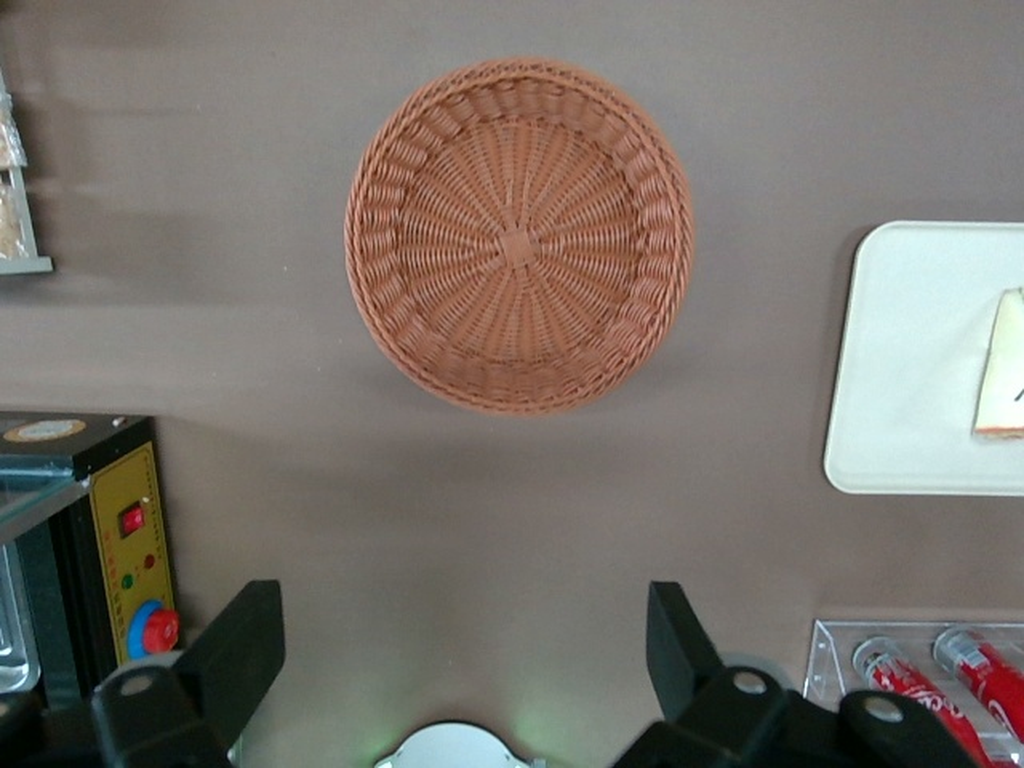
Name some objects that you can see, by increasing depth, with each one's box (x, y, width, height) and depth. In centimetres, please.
- black yellow machine: [0, 413, 179, 296]; 52.7 cm
- gray rack: [0, 69, 53, 206]; 56.0 cm
- round wicker basket: [346, 59, 347, 355]; 56.2 cm
- white rectangular tray: [824, 221, 200, 275]; 58.3 cm
- red soda can: [933, 626, 91, 115]; 64.4 cm
- red soda can: [853, 637, 142, 131]; 65.0 cm
- clear plastic container: [803, 619, 221, 146]; 68.6 cm

